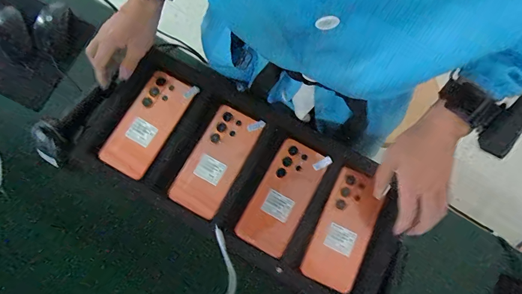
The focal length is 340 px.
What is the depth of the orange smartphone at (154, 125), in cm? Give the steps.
Edge pixels: (178, 80), (116, 169)
Real span across the view: about 17.2 cm
Span in pixels = sqrt((178 - 116)^2 + (169 - 80)^2) = 108 px
Depth = focal length * real span / span in pixels = 340 * 17.2 / 108 = 54.1 cm
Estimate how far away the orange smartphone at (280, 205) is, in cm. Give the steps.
Edge pixels: (309, 148), (255, 247)
Real span across the view: about 17.0 cm
Span in pixels = sqrt((309 - 255)^2 + (247 - 148)^2) = 113 px
Depth = focal length * real span / span in pixels = 340 * 17.0 / 113 = 51.2 cm
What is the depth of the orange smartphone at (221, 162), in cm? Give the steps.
Edge pixels: (242, 113), (188, 208)
Real span across the view: about 16.9 cm
Span in pixels = sqrt((242 - 188)^2 + (208 - 113)^2) = 109 px
Depth = focal length * real span / span in pixels = 340 * 16.9 / 109 = 52.7 cm
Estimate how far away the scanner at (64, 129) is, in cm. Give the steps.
Edge pixels: (117, 70), (54, 166)
Real span across the view: about 19.1 cm
Span in pixels = sqrt((117 - 54)^2 + (166 - 70)^2) = 115 px
Depth = focal length * real span / span in pixels = 340 * 19.1 / 115 = 56.5 cm
